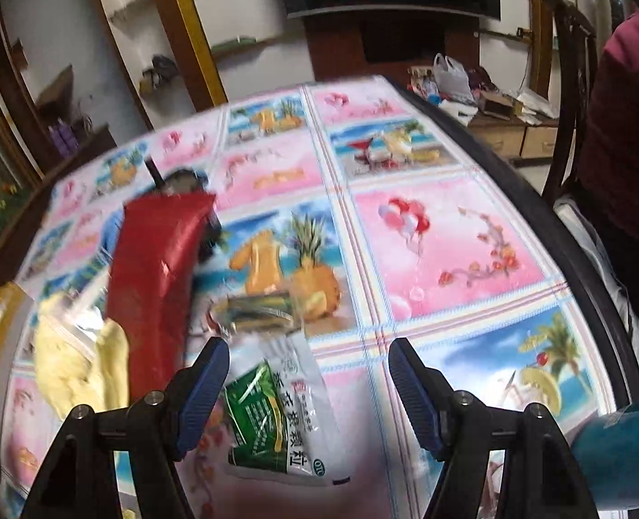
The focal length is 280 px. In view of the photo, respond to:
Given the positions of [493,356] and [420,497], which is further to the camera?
[493,356]

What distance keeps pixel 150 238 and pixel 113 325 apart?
0.060m

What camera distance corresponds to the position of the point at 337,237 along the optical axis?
8.44 inches

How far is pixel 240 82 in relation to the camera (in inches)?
48.67

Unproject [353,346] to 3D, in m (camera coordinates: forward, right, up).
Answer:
(0.157, 0.020, -0.051)

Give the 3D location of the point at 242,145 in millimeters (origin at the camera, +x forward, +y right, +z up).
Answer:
(358, -105, 160)

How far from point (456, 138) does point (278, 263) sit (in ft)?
0.846

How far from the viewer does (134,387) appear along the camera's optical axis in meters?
0.130

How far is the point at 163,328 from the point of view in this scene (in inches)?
5.52

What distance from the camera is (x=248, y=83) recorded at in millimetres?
1253

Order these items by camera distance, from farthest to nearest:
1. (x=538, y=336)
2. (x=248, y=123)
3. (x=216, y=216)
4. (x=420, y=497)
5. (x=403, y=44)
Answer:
(x=403, y=44)
(x=248, y=123)
(x=216, y=216)
(x=538, y=336)
(x=420, y=497)

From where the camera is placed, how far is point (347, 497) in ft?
0.335

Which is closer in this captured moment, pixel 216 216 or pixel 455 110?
pixel 216 216

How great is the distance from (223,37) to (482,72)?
4.830ft

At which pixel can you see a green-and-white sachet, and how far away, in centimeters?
(275, 415), 12.4 centimeters

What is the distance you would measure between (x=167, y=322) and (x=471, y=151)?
0.327 metres

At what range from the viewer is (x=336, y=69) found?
4.137 ft

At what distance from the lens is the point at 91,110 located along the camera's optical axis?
109.1 centimetres
